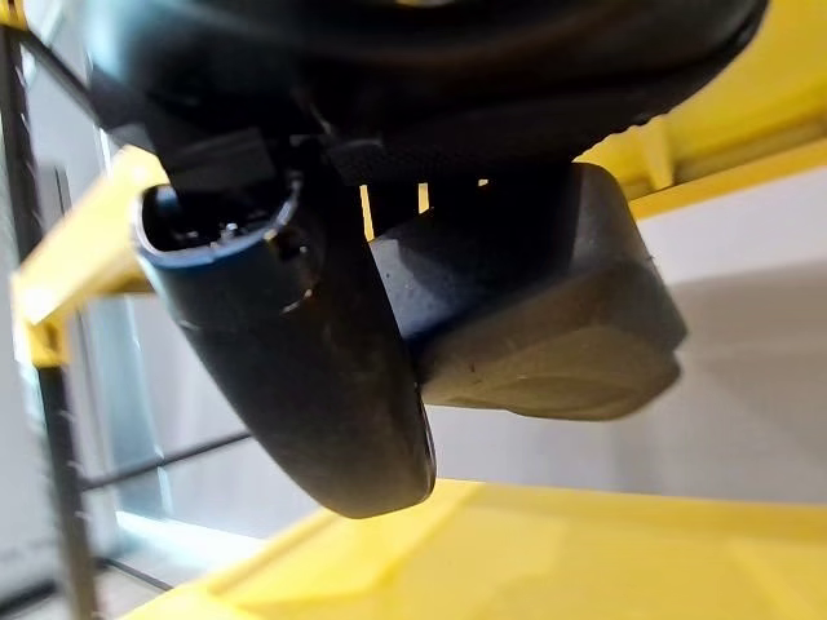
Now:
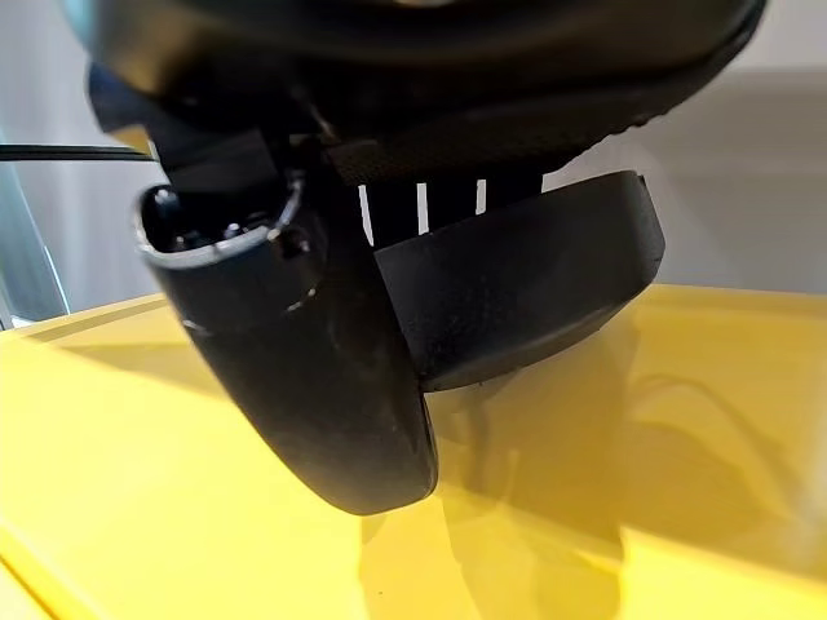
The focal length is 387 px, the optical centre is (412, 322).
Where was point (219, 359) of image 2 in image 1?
on the gripper
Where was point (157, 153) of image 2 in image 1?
on the gripper
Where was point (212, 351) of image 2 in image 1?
on the gripper
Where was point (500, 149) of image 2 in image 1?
on the gripper
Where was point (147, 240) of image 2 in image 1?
on the gripper
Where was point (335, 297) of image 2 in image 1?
on the gripper
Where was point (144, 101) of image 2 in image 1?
on the gripper
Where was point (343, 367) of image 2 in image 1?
on the gripper
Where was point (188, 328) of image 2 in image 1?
on the gripper
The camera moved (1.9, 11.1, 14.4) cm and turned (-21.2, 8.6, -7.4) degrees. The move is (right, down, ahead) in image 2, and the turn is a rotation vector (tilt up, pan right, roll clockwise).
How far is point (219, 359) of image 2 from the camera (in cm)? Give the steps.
Match in image 1: it moves with the camera, so can't triangulate
Depth ~ 5.9 cm
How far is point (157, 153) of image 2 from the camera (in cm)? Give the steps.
Match in image 1: it moves with the camera, so can't triangulate
Depth ~ 6.0 cm
